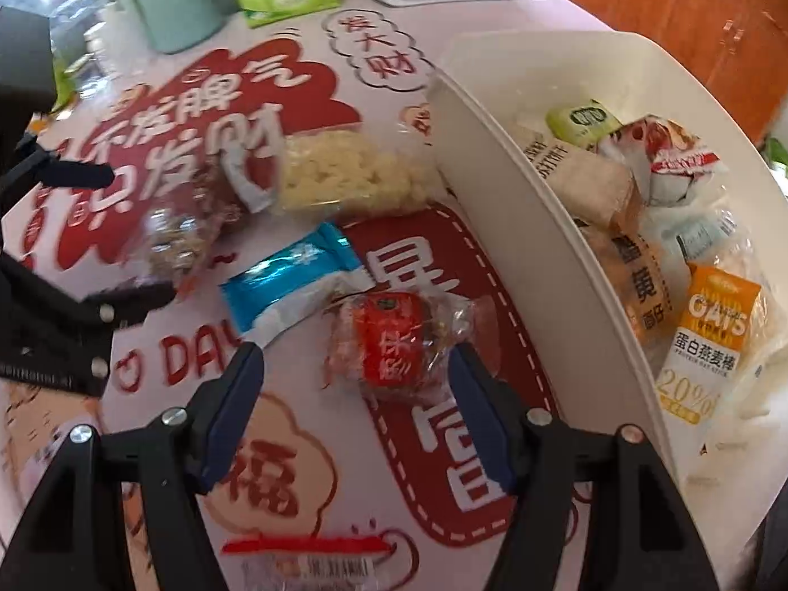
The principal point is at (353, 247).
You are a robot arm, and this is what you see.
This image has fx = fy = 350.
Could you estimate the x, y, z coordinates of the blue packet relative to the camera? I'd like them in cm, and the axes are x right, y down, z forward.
[-3.0, 1.2, 18.0]
